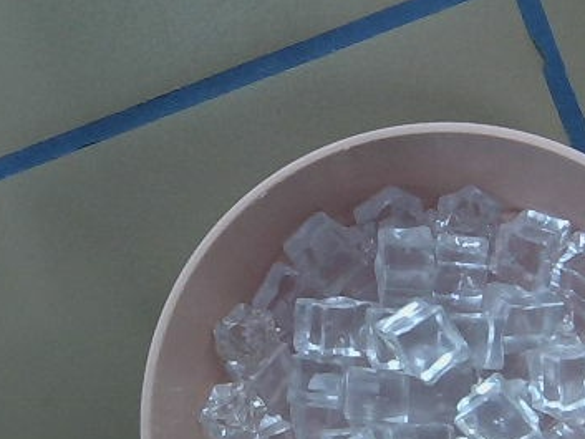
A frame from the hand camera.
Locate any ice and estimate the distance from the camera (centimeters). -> <428, 421>, 28.2 centimetres
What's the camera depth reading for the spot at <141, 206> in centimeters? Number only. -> 36.0
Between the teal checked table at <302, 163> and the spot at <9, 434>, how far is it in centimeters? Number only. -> no teal checked table visible
